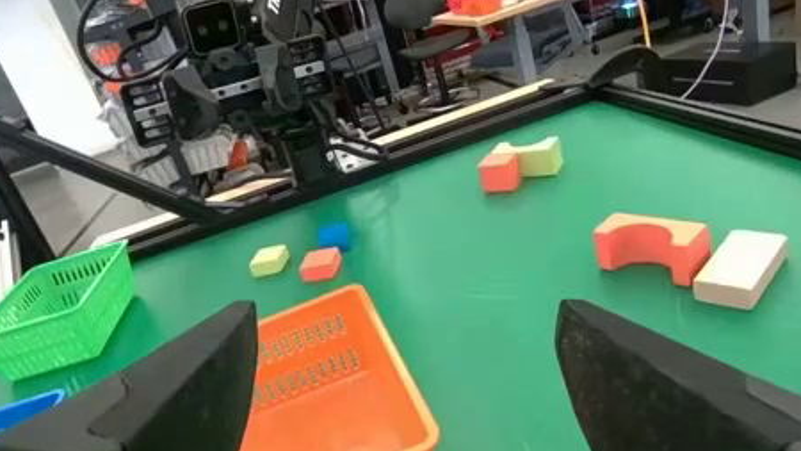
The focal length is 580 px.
Input: Please find the distance between the yellow block at 269,259 and the gripper's fingertips. (in centimetres) Reply in plain English.
Output: It measures 44.3 cm.
